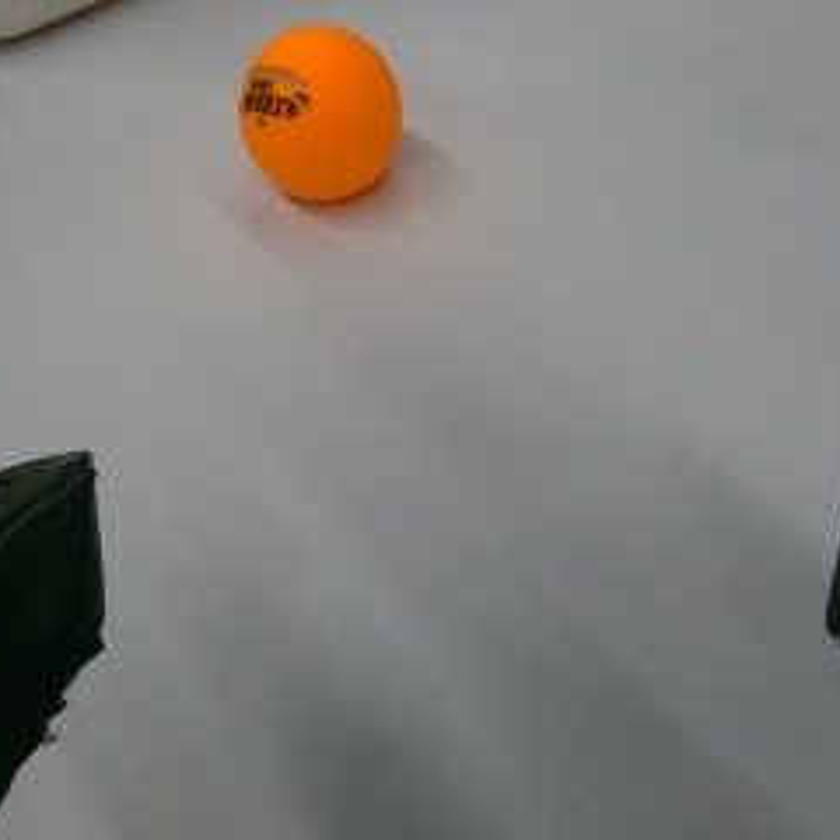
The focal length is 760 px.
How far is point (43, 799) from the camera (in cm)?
12.1
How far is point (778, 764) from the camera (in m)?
0.116
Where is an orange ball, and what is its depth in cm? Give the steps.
Location: (320, 92)
Edge pixels: (239, 112), (400, 112)
Size in the image = 400 − 239 = 161 px
Physical size ≈ 3.8 cm
Depth = focal length × physical size / size in the image = 760 × 3.8 / 161 = 17.9 cm
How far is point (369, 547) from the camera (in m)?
0.142
